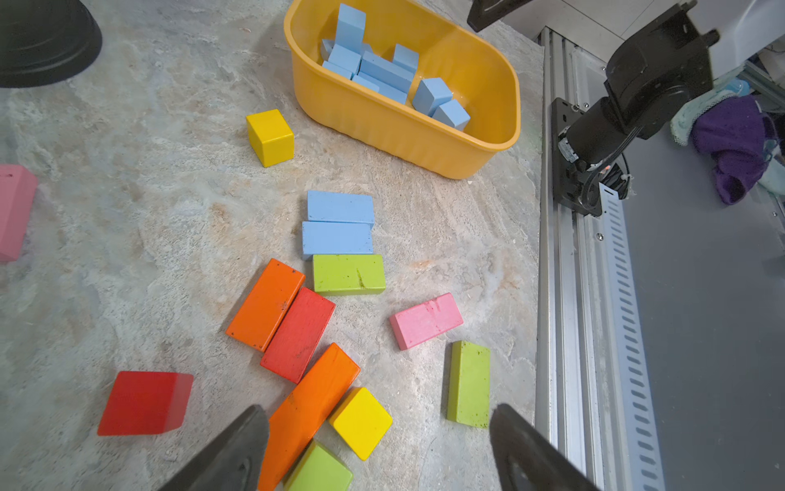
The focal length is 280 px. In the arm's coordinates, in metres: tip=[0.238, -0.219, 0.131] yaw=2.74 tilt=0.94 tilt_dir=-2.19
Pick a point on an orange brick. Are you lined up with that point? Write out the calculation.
Orange brick: at (310, 404)
Where the gripper would land if lowered straight down: (342, 402)
Offset right in the picture ~ -0.019 m
Offset up in the picture ~ -0.001 m
Picture right, in the arm's axes = (cos(yaw), sin(yaw)) = (cos(2.74), sin(2.74)) = (-0.920, 0.391)
Picture up, in the arm's axes = (-sin(yaw), cos(yaw)) = (-0.391, -0.920)
Move = offset right * picture right + offset up * picture up = -0.019 * (-0.920, 0.391) + (-0.001) * (-0.391, -0.920) = (0.018, -0.007) m
Target = tip + move = (0.238, -0.219) + (0.018, -0.007) = (0.256, -0.226) m
Length of the move = sqrt(0.018**2 + (-0.007)**2) = 0.019 m
Lined up (within 0.02 m)? 0.019 < 0.02, so yes
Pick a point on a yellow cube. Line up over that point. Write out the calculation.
Yellow cube: at (361, 423)
Where the gripper would land if lowered straight down: (342, 402)
Offset right in the picture ~ 0.012 m
Offset up in the picture ~ -0.011 m
Picture right, in the arm's axes = (cos(yaw), sin(yaw)) = (cos(2.74), sin(2.74)) = (-0.920, 0.391)
Picture up, in the arm's axes = (-sin(yaw), cos(yaw)) = (-0.391, -0.920)
Move = offset right * picture right + offset up * picture up = 0.012 * (-0.920, 0.391) + (-0.011) * (-0.391, -0.920) = (-0.007, 0.015) m
Target = tip + move = (0.238, -0.219) + (-0.007, 0.015) = (0.231, -0.204) m
Length of the move = sqrt((-0.007)**2 + 0.015**2) = 0.017 m
Already lined up (within 0.02 m)? 0.017 < 0.02, so yes
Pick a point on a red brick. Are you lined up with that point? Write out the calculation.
Red brick: at (299, 336)
Where the gripper would land if lowered straight down: (342, 402)
Offset right in the picture ~ -0.031 m
Offset up in the picture ~ 0.039 m
Picture right, in the arm's axes = (cos(yaw), sin(yaw)) = (cos(2.74), sin(2.74)) = (-0.920, 0.391)
Picture up, in the arm's axes = (-sin(yaw), cos(yaw)) = (-0.391, -0.920)
Move = offset right * picture right + offset up * picture up = -0.031 * (-0.920, 0.391) + 0.039 * (-0.391, -0.920) = (0.013, -0.048) m
Target = tip + move = (0.238, -0.219) + (0.013, -0.048) = (0.251, -0.267) m
Length of the move = sqrt(0.013**2 + (-0.048)**2) = 0.050 m
Lined up (within 0.02 m)? 0.050 >= 0.02, so no
